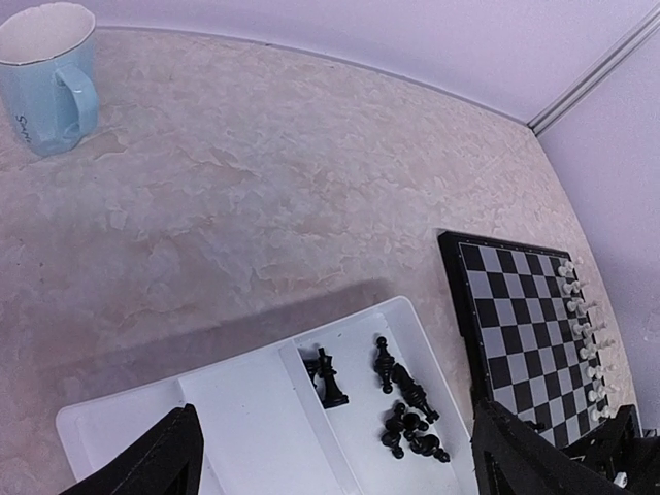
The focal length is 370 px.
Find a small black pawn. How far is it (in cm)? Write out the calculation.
Pixel: (384, 365)
Edge pixels: (382, 389), (386, 339)
Apparent size = √((386 - 382)² + (389 - 339)²) = 50 px
True size ≈ 4.1 cm
Distance from the camera = focal length · true size / apparent size = 370 · 4.1 / 50 = 30.3 cm
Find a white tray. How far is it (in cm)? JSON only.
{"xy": [273, 442], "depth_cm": 22.7}
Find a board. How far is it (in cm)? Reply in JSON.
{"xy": [517, 324], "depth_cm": 36.3}
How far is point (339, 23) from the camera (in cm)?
44.6
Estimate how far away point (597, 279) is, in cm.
54.9
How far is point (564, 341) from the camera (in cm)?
39.3
